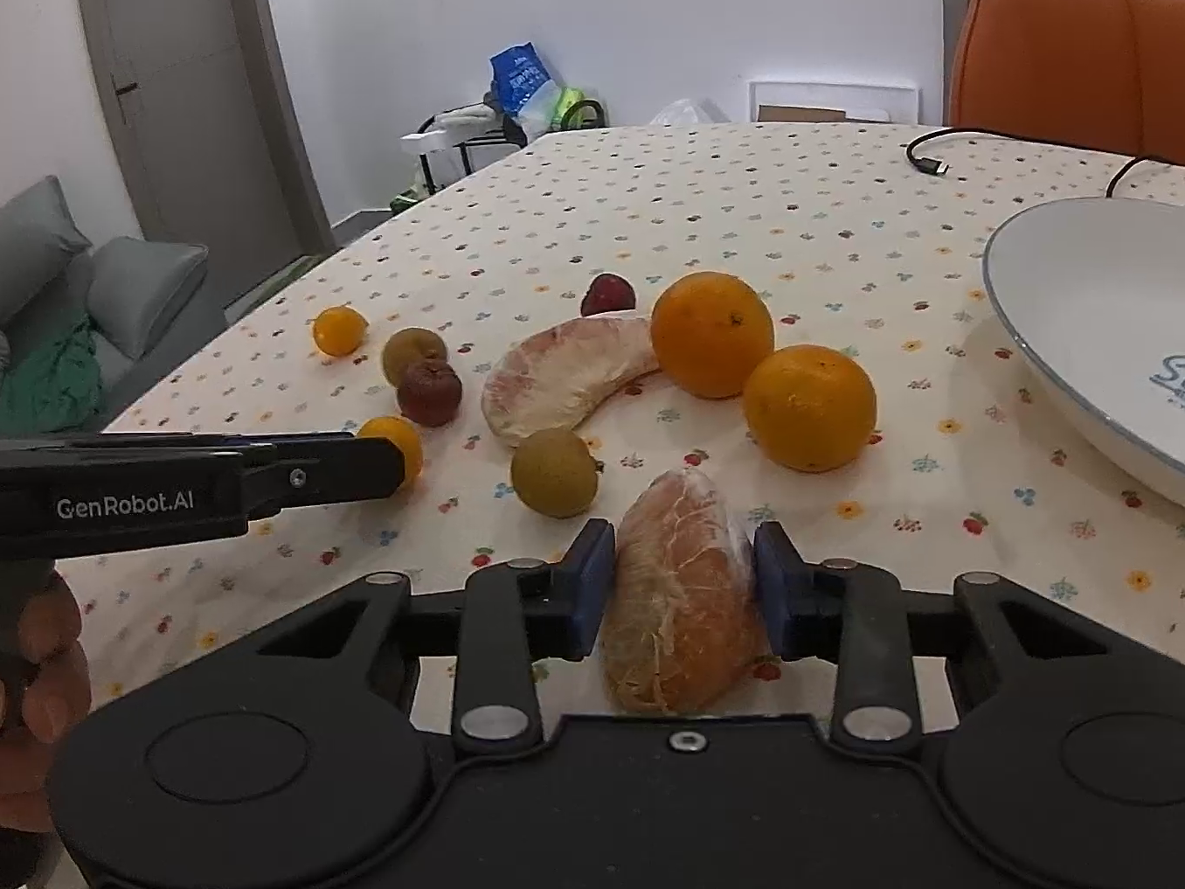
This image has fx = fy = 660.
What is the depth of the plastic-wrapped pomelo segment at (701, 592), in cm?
12.5
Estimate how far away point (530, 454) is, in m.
0.187
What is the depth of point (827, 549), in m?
0.171
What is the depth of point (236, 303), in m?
2.237
